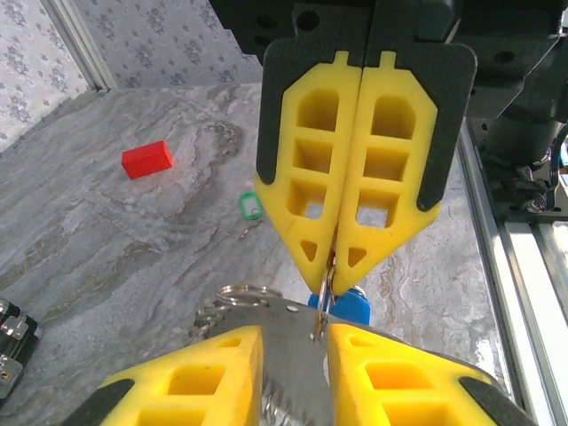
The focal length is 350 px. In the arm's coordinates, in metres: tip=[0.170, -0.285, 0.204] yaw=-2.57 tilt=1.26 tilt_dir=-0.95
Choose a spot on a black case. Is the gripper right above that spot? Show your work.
Black case: at (19, 328)
Where the gripper would land: below the image
Gap right in the image ≈ -0.253 m
Gap up in the image ≈ 0.098 m
Image right, in the arm's axes = (cos(yaw), sin(yaw)) = (cos(-2.57), sin(-2.57)) = (-0.841, -0.541)
Image up, in the arm's axes = (-sin(yaw), cos(yaw)) = (0.541, -0.841)
Move = gap right * image right + gap up * image up = -0.253 * (-0.841, -0.541) + 0.098 * (0.541, -0.841) = (0.266, 0.054) m
Goal = tip + move = (0.170, -0.285) + (0.266, 0.054) = (0.436, -0.231) m
Distance to move = sqrt(0.266^2 + 0.054^2) = 0.271 m
Lined up (within 0.02 m)? 0.271 >= 0.02, so no
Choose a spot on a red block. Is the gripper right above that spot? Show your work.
Red block: at (145, 160)
Where the gripper would land: below the image
Gap right in the image ≈ -0.225 m
Gap up in the image ≈ 0.346 m
Image right, in the arm's axes = (cos(yaw), sin(yaw)) = (cos(-2.57), sin(-2.57)) = (-0.841, -0.541)
Image up, in the arm's axes = (-sin(yaw), cos(yaw)) = (0.541, -0.841)
Move = gap right * image right + gap up * image up = -0.225 * (-0.841, -0.541) + 0.346 * (0.541, -0.841) = (0.376, -0.169) m
Goal = tip + move = (0.170, -0.285) + (0.376, -0.169) = (0.546, -0.454) m
Distance to move = sqrt(0.376^2 + (-0.169)^2) = 0.412 m
Lined up (within 0.02 m)? 0.412 >= 0.02, so no
